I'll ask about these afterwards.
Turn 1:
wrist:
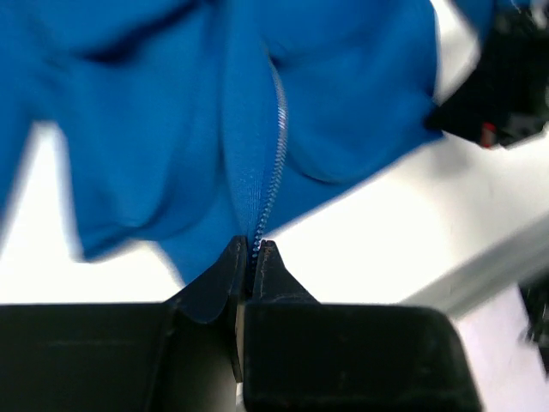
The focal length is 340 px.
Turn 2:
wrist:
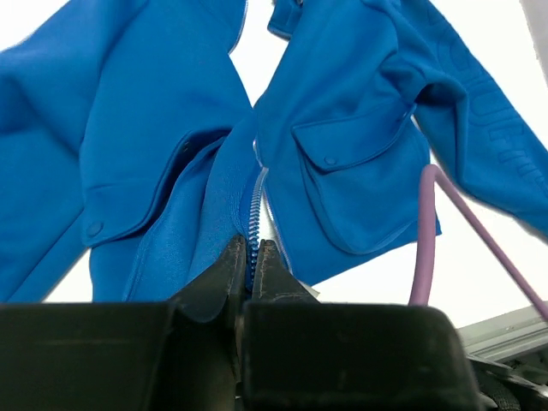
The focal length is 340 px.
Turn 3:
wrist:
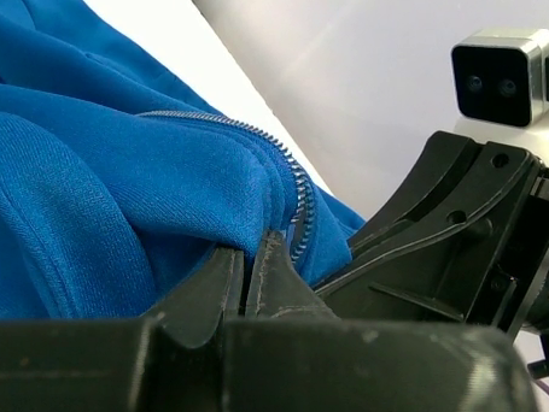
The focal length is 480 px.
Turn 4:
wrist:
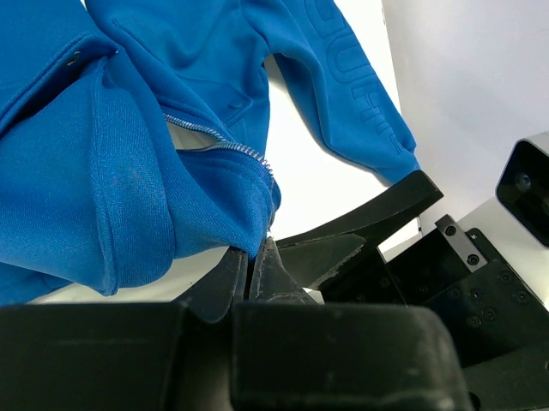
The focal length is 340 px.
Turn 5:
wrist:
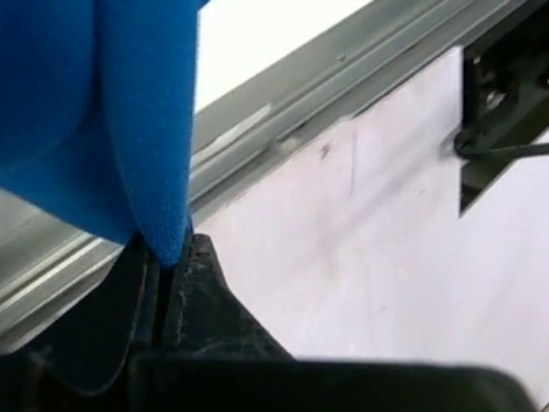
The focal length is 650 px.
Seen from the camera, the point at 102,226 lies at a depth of 13.9 centimetres.
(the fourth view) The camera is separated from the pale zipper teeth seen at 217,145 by 15.2 centimetres.
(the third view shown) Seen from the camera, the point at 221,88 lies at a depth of 68.7 centimetres.
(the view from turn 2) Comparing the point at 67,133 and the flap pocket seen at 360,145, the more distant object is the flap pocket seen at 360,145.
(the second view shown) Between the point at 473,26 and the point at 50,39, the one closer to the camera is the point at 50,39.
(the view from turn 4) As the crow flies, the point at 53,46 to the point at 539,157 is 24.7 centimetres.
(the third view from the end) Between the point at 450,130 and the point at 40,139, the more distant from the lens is the point at 450,130.
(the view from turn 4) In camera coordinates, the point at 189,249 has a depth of 13.7 centimetres.
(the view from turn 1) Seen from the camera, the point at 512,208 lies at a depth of 38.4 centimetres.
